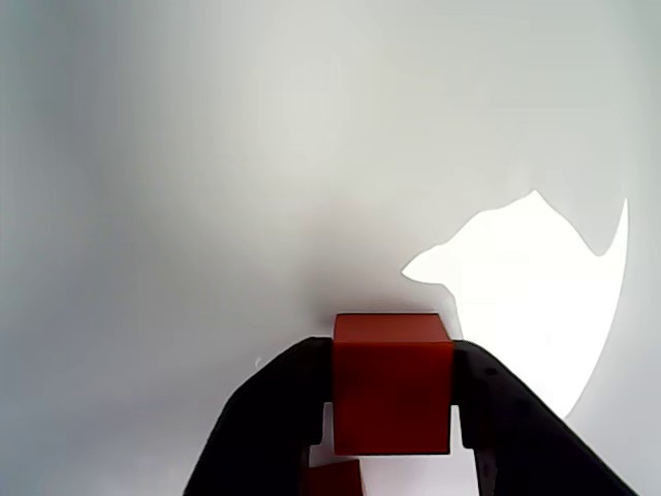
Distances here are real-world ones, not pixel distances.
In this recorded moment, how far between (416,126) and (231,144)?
4.3cm

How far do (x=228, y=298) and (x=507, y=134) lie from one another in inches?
3.03

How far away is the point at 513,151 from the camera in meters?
0.134

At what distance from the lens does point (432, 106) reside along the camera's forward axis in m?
0.131

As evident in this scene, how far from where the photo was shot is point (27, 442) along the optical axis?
0.390 feet

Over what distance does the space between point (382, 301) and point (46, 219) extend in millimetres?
86

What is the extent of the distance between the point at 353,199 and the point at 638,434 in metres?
0.108

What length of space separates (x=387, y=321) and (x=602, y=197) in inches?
2.57

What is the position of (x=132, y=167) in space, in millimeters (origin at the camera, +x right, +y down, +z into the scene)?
(-56, -18, 121)

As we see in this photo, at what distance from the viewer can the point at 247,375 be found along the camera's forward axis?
0.417 feet

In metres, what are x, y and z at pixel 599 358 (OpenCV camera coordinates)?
(0.062, 0.031, 0.140)

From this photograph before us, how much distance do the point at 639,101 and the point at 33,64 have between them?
0.166 metres

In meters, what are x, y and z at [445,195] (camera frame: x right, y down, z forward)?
(0.017, -0.011, 0.132)

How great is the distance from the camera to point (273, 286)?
5.02 inches

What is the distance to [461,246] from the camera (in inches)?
5.23

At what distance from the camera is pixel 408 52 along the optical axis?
0.425ft

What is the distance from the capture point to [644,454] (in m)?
0.143

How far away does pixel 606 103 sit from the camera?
0.450 feet
